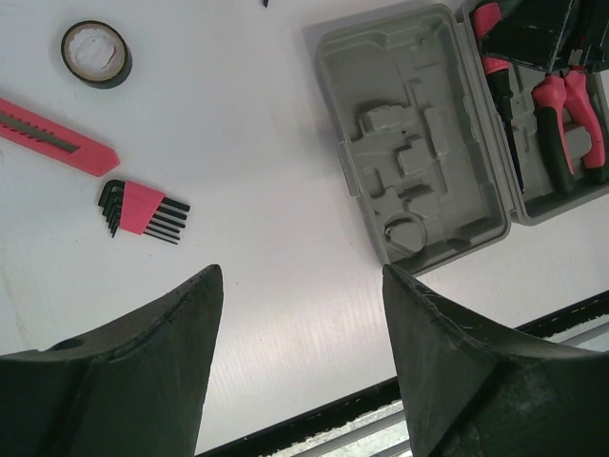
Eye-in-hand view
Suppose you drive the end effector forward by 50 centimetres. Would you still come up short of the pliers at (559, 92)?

No.

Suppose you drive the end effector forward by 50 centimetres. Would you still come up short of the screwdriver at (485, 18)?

No.

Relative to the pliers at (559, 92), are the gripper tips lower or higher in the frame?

Lower.

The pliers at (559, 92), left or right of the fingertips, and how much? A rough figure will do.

Right: 22 centimetres.

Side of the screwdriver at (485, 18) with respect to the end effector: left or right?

Right.

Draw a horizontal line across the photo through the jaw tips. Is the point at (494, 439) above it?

No.

